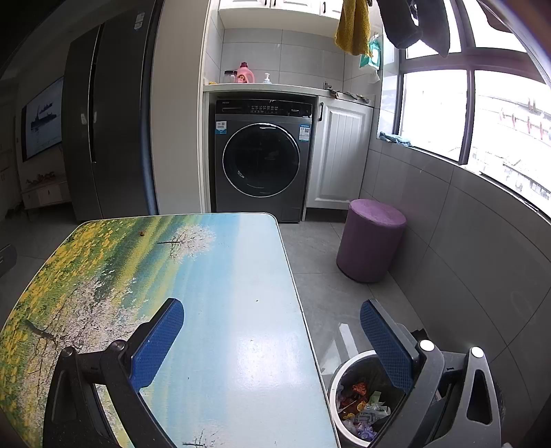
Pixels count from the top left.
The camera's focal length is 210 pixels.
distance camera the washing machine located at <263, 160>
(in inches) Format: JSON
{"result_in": 49}
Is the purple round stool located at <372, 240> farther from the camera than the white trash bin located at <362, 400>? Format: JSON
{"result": true}
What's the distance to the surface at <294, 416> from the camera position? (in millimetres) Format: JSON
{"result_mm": 152}
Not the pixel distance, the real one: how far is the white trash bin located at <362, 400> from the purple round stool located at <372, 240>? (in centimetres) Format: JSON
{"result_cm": 67}
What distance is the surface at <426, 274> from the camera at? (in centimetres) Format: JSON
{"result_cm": 77}
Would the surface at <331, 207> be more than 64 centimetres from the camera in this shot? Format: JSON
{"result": true}
